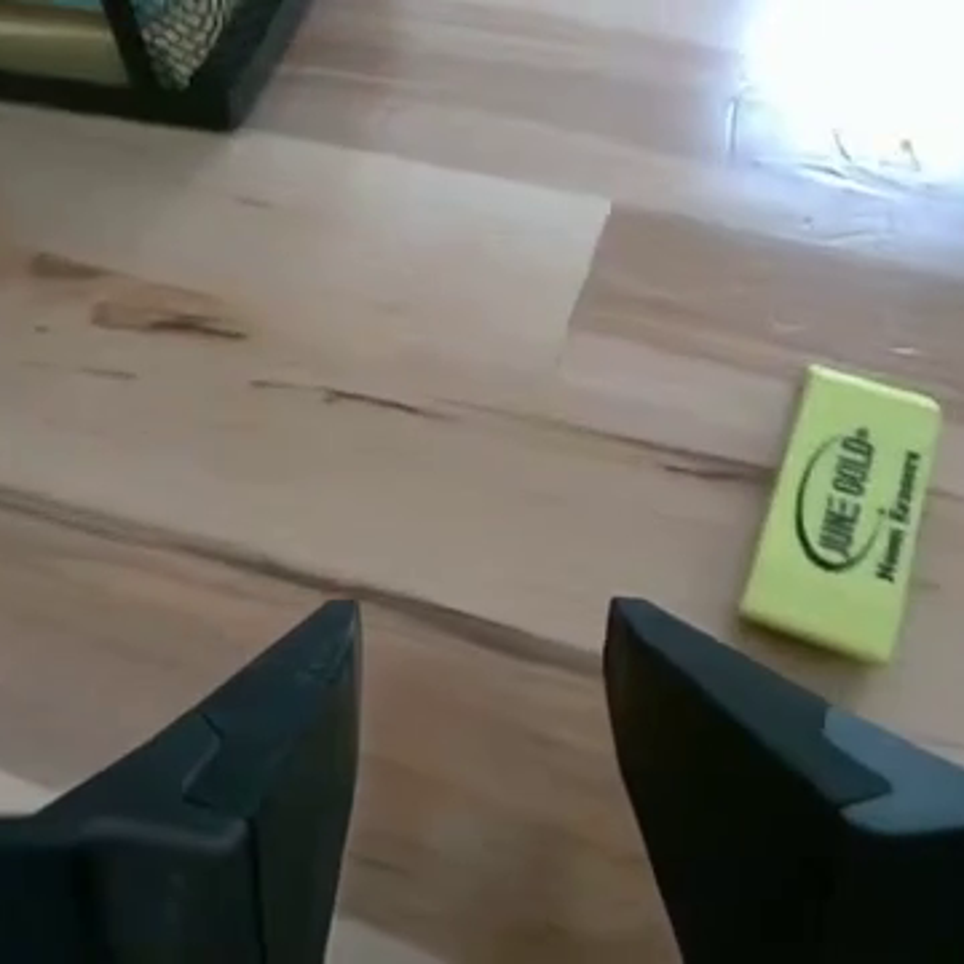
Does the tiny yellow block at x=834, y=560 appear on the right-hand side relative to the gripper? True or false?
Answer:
True.
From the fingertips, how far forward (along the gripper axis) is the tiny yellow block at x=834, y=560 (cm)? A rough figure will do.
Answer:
Roughly 2 centimetres ahead of the tips.
